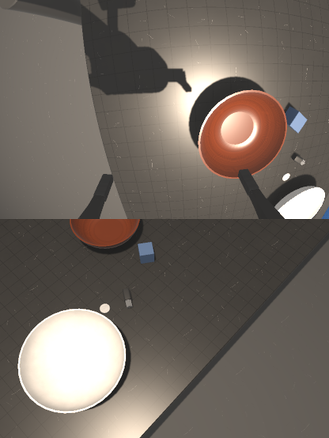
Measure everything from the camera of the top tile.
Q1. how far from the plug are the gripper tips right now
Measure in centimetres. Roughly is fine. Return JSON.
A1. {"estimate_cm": 32}

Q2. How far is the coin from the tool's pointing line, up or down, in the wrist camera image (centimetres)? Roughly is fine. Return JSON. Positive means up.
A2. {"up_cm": -15}

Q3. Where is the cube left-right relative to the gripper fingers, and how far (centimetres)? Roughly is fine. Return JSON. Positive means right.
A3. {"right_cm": 22}

